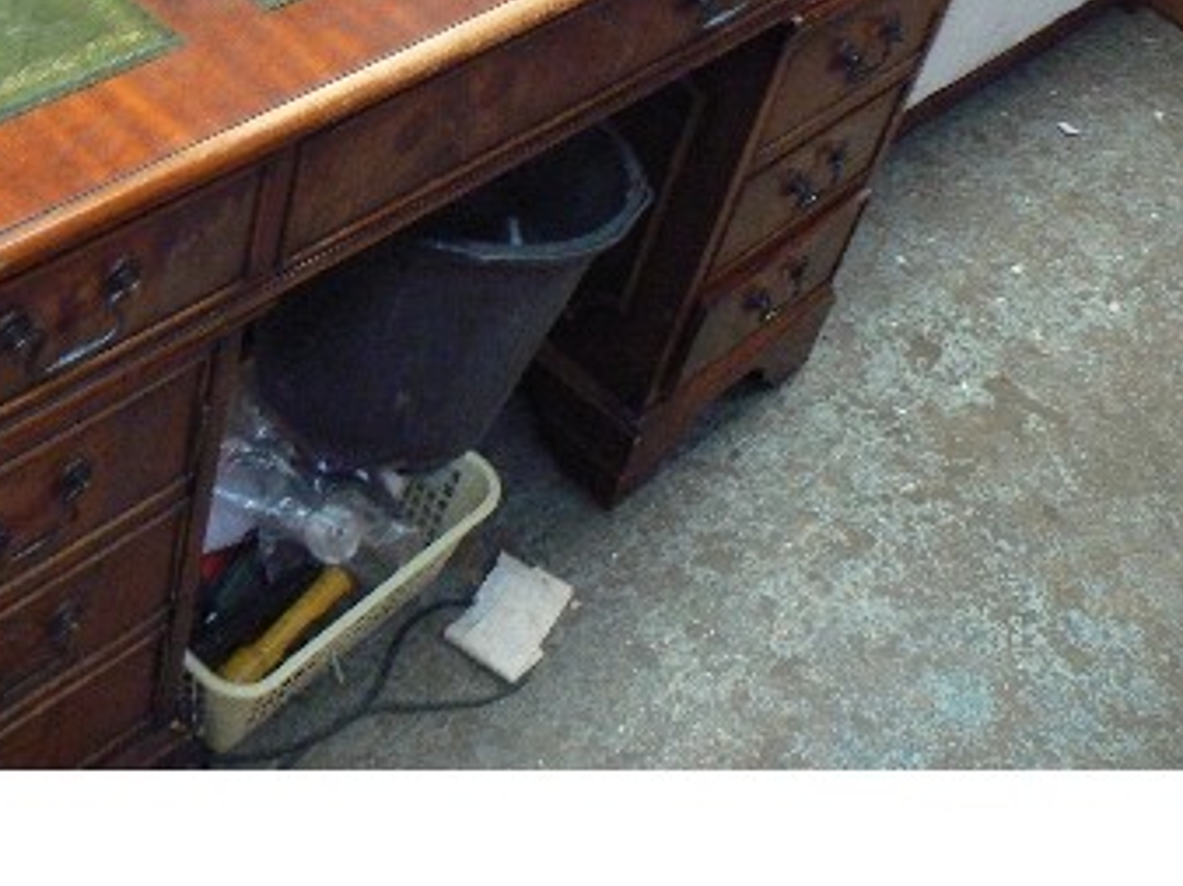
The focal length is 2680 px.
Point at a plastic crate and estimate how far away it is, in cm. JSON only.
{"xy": [442, 530], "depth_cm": 242.6}
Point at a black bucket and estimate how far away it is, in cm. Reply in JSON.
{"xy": [446, 313], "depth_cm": 211.8}
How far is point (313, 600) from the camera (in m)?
2.297
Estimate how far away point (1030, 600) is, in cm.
258.3
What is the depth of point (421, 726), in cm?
235.7
